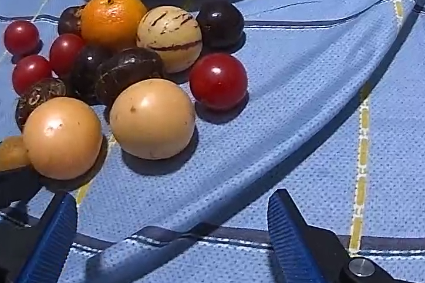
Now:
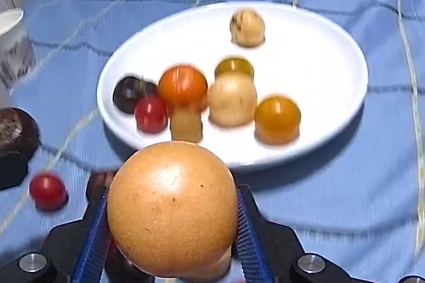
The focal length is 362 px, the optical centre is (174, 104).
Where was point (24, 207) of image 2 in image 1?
[0, 65]
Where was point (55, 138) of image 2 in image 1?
[31, 9]
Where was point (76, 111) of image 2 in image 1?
out of view
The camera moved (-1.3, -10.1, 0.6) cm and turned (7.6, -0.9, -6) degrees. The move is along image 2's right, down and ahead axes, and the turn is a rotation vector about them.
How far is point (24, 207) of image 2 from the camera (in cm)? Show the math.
Same point in image 1: (0, 65)
Lens distortion: too large to triangulate
Depth by eye ≈ 28.9 cm
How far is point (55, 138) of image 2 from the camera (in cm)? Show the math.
Same point in image 1: (31, 9)
Lens distortion: too large to triangulate
Depth by eye ≈ 35.2 cm
